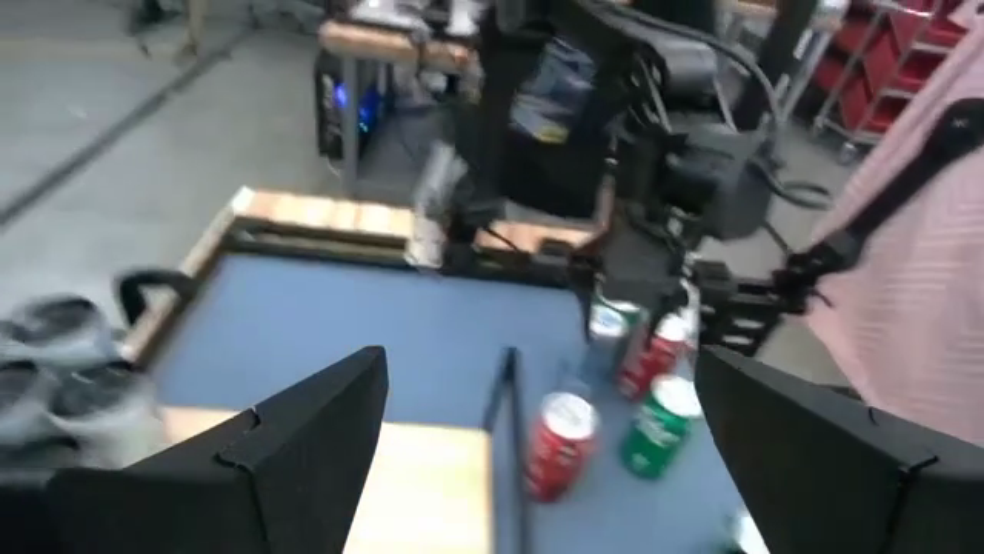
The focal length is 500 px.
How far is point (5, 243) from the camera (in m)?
1.71
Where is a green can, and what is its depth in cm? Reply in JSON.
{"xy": [668, 413], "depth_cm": 53.5}
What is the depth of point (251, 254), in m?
0.81
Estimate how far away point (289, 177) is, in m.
2.40
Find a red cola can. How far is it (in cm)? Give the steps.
Pixel: (565, 431)
Endpoints: (530, 438), (587, 457)
Size in pixels = √((587 − 530)² + (457 − 438)²) = 60 px
Actual size ≈ 6.0 cm
Distance from the camera = focal length × actual size / size in pixels = 500 × 6.0 / 60 = 50.0 cm
